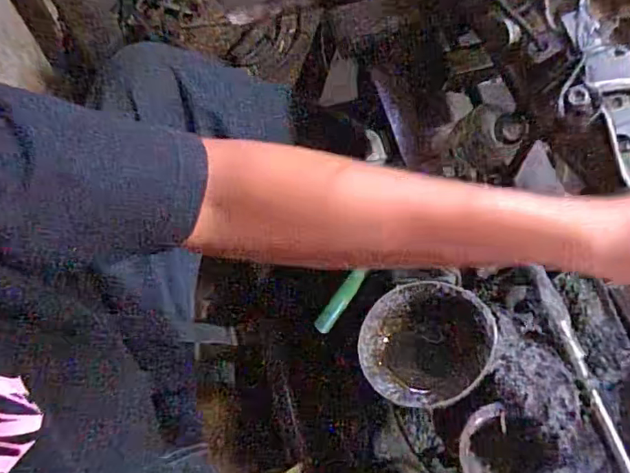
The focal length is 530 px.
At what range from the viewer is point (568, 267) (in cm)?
28.5

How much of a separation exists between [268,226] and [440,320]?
0.819 feet

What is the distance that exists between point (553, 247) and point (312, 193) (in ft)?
0.449

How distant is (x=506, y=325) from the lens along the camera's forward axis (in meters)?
0.484

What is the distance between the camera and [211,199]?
32.2 cm

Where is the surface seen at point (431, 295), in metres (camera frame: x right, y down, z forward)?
(0.113, 0.057, 0.506)

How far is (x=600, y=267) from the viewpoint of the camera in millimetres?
275

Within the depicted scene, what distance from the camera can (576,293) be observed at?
0.584m

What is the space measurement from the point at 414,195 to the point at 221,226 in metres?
0.120

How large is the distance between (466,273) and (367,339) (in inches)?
4.56

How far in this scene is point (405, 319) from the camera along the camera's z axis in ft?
1.695

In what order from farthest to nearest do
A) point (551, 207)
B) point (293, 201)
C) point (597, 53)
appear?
1. point (597, 53)
2. point (293, 201)
3. point (551, 207)

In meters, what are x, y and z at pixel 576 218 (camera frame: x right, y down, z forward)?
(0.137, -0.010, 0.271)

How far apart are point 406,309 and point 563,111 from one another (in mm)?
230

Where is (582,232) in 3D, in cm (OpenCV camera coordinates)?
(13.8, -0.2, 26.9)

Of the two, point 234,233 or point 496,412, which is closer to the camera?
point 234,233

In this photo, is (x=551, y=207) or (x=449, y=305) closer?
(x=551, y=207)

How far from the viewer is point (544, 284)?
18.62 inches

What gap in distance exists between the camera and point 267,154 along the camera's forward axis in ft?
1.069

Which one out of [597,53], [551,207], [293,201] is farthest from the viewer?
[597,53]

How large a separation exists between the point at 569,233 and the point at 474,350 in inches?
9.72

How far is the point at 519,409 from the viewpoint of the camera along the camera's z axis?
46.2 centimetres
